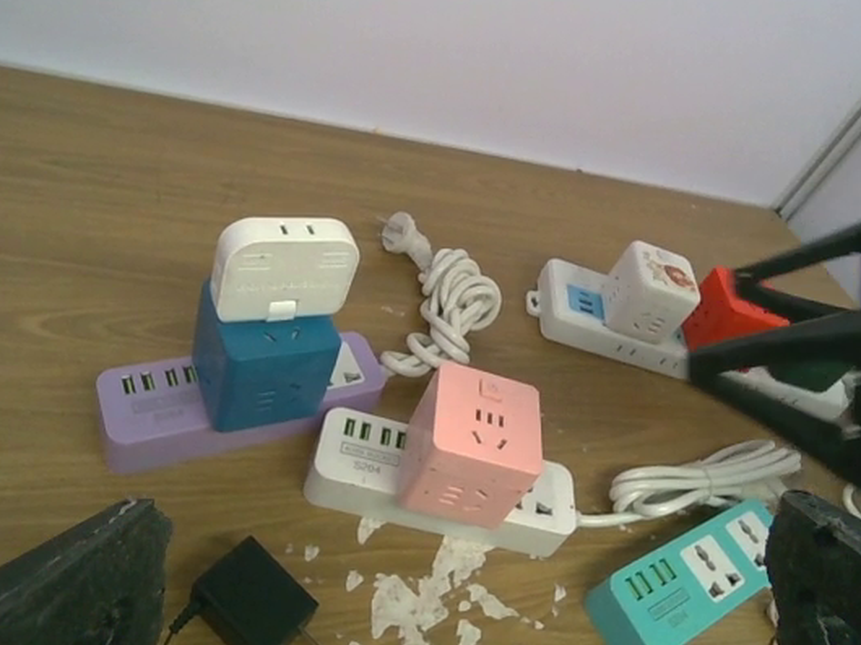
Operator: After rotating the image 180 degrees, is the white plug at <652, 293> on the left or right of the adapter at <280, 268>?
[1] left [2] right
Robot: 1
Operator: Would shifting the white plug at <652, 293> to the right, in the camera's view, reduce its clearance from the white power strip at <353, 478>?
[1] yes [2] no
Robot: 2
Operator: Rotate the picture 90 degrees anticlockwise: which edge, top or bottom, is the adapter now closer to?
[1] bottom [2] top
Robot: 1
Operator: Which way should the gripper move sideways to back away from the black plug at <247, 597>, left or right, from the camera's view?
[1] right [2] left
Robot: 1
Operator: I want a half-size crop that excludes the black plug at <247, 597>. Which half do I discard, right or left?
[1] left [2] right
Robot: 1
